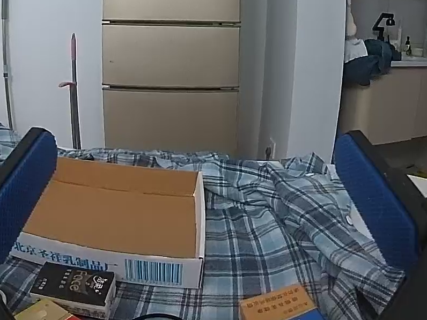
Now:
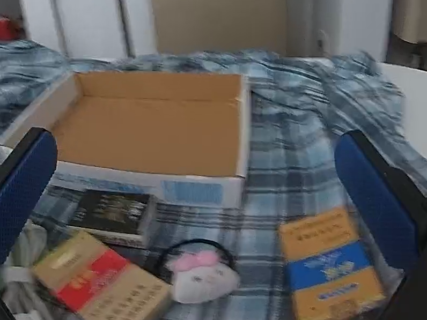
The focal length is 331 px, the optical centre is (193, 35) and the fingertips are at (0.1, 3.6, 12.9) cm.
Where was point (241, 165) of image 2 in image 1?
[200, 249]
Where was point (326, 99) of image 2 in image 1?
[278, 195]
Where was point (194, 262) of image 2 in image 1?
out of view
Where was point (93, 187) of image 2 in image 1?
[53, 261]
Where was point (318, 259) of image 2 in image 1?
out of view
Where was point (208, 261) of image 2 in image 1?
out of view
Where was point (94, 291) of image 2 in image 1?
out of view
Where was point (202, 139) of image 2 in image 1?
[159, 227]
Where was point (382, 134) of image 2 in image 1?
[333, 222]
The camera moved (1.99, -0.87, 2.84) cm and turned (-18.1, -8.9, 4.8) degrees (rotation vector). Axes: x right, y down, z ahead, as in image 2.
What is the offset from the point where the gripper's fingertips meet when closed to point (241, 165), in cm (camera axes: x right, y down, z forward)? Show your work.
Match in image 1: (200, 249)
Lens distortion: too large to triangulate
Depth: about 25.1 cm
Right of the camera: about 3.8 cm
Down from the camera: about 10.5 cm
From the fingertips = (right, down, depth) - fingertips = (3.8, 10.5, 25.1) - (0.1, 3.6, 12.9) = (3.7, 6.9, 12.2) cm
Is that point where the fingertips would close? no
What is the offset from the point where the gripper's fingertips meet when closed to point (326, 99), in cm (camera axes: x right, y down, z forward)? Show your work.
Match in image 1: (278, 195)
Lens distortion: too large to triangulate
Depth: about 34.6 cm
Right of the camera: about 15.0 cm
Down from the camera: about 7.2 cm
From the fingertips = (right, down, depth) - fingertips = (15.0, 7.2, 34.6) - (0.1, 3.6, 12.9) = (14.9, 3.6, 21.7) cm
Is that point where the fingertips would close? no
